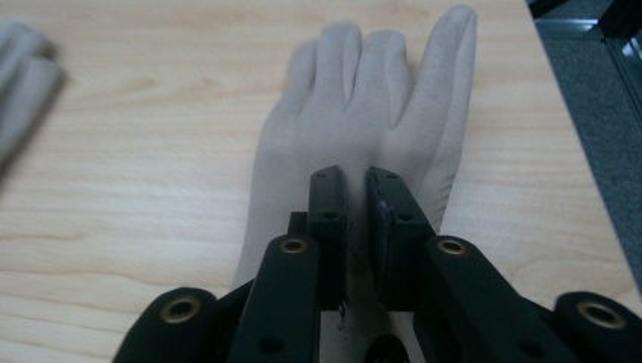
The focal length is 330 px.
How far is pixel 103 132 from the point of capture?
173mm

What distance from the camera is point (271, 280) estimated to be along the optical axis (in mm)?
61

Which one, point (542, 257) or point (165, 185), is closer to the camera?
point (542, 257)

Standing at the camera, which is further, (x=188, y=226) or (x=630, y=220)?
(x=630, y=220)

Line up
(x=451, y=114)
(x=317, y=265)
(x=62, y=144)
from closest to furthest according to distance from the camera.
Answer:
(x=317, y=265), (x=451, y=114), (x=62, y=144)

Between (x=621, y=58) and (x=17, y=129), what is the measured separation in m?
1.411

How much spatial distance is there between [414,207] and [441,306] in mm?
26

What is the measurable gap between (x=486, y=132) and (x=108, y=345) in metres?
0.187

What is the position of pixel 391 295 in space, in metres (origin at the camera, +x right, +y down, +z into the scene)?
(0.017, 0.027, 0.079)

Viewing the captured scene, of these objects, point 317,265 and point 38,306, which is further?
point 38,306

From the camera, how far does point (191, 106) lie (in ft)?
0.586

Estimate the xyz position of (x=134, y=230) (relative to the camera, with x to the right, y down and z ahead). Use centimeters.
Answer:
(-8.2, 2.2, 14.5)

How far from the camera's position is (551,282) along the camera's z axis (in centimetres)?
12.5

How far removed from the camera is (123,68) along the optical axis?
0.646 feet

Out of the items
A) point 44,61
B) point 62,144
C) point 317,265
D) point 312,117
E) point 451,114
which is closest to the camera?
point 317,265

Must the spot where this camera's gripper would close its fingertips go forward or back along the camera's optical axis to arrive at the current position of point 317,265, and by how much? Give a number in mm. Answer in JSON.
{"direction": "back", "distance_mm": 47}

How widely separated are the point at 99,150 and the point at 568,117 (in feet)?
0.781

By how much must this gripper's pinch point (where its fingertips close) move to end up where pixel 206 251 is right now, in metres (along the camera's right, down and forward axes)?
(-0.057, 0.023, 0.026)

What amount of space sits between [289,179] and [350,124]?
3.3cm

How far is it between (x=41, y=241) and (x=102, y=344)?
5.8 centimetres

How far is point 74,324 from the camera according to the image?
0.127 meters

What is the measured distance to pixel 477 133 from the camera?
6.33 inches

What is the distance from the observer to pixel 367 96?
143 millimetres

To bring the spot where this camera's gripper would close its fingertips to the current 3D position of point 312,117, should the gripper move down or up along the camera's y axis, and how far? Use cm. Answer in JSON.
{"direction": "up", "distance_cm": 3.5}

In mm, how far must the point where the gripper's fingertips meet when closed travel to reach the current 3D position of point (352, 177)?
10

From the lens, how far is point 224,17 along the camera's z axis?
0.216 meters

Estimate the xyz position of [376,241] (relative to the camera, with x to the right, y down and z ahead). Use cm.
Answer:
(1.5, 1.6, 8.7)
